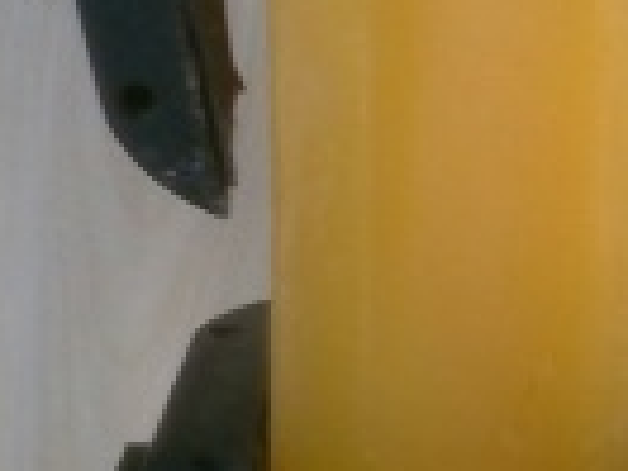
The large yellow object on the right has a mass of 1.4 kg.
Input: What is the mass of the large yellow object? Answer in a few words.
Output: 1.4 kg
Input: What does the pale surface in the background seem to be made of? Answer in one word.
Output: Wood
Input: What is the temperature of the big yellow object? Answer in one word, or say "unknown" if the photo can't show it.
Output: Unknown
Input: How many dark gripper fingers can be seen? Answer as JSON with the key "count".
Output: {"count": 2}
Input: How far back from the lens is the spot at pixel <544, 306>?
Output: 6.5 centimeters
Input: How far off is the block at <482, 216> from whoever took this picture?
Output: 6.4 centimeters
